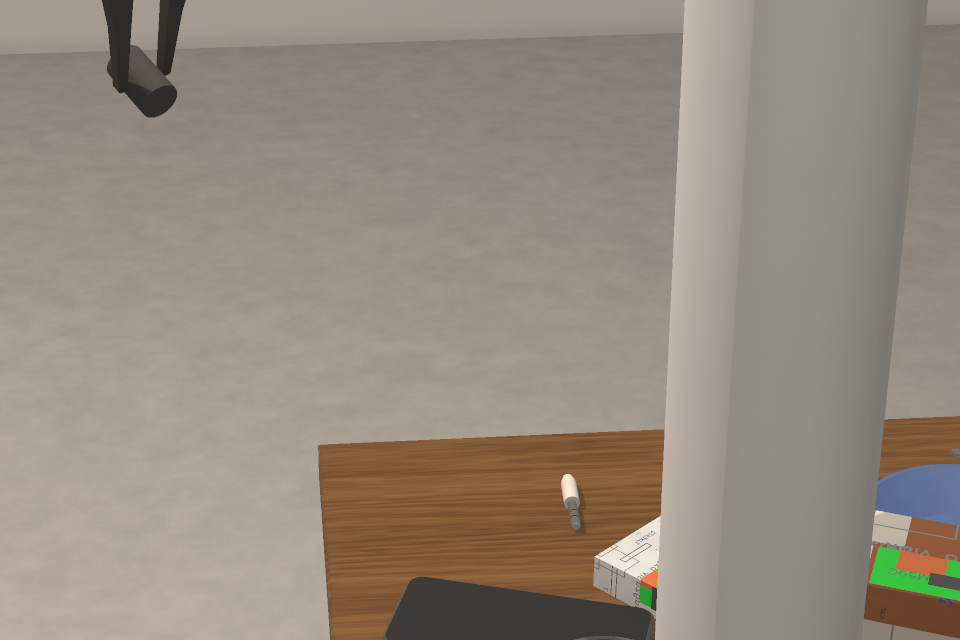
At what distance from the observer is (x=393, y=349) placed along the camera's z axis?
9.326 ft

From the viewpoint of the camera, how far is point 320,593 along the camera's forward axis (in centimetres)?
224.8

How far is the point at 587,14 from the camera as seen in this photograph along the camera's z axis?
429.1cm

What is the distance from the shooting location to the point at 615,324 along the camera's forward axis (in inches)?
115.48

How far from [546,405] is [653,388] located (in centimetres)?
17.3

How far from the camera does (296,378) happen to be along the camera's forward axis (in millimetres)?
2752

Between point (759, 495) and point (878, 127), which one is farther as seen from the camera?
point (759, 495)

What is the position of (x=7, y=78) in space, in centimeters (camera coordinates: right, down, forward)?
(-103.5, -52.9, 397.5)

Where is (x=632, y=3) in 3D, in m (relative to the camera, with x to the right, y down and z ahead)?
(0.361, -0.749, 4.296)

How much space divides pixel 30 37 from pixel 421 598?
3.245 metres

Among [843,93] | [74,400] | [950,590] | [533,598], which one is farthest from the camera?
[74,400]

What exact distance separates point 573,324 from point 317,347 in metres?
0.416

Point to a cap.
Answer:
[147, 85]

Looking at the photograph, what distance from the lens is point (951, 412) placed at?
105.80 inches

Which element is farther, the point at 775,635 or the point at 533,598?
the point at 533,598

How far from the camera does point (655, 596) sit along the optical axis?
1.124m

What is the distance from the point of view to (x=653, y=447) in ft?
4.336

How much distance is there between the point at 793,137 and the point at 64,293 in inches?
105.16
